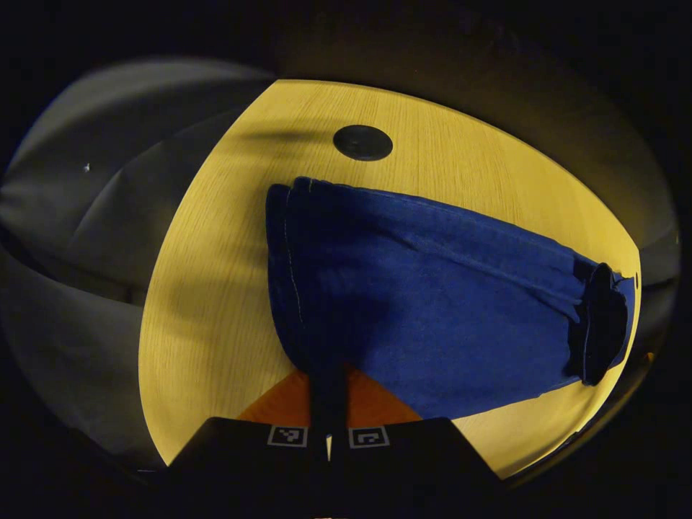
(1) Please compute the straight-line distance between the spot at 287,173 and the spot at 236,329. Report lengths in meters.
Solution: approximately 0.143 meters
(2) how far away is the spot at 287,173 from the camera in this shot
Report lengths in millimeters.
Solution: approximately 176 millimeters
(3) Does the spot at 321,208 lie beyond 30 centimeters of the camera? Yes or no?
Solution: no
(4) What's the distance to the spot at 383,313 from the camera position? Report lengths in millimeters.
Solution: approximately 149 millimeters
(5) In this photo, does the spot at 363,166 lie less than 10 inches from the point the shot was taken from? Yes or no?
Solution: yes
